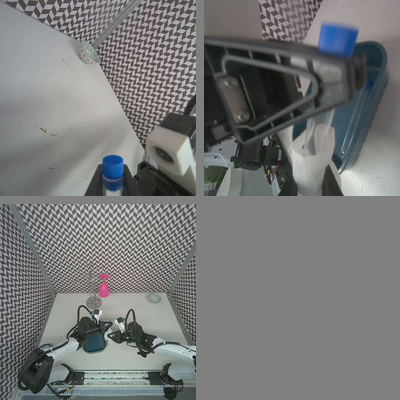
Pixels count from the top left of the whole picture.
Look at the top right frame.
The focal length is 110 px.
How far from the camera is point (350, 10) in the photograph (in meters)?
0.373

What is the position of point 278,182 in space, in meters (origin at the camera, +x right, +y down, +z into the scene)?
(-0.074, 0.249, 0.336)

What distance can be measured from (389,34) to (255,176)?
63.4 centimetres

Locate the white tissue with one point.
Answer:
(310, 157)

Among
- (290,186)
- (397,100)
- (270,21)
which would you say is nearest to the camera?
(290,186)

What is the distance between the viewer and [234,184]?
503mm

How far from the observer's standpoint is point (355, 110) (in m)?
0.236

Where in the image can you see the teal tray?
[379,55]

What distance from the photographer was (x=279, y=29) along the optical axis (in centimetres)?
53.1

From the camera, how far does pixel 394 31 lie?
23.7 centimetres

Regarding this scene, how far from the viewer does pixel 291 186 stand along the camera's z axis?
62mm

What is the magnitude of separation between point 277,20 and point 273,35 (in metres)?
0.059

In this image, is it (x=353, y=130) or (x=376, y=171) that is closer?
(x=376, y=171)

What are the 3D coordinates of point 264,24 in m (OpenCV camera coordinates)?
(-0.163, -0.302, 0.495)

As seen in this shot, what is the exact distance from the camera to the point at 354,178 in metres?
0.195

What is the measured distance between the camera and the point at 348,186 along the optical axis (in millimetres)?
197

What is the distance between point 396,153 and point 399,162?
0.042 feet

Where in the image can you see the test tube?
[322, 118]

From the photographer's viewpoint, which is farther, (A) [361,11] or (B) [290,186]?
(A) [361,11]

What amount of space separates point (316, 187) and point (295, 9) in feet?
2.109
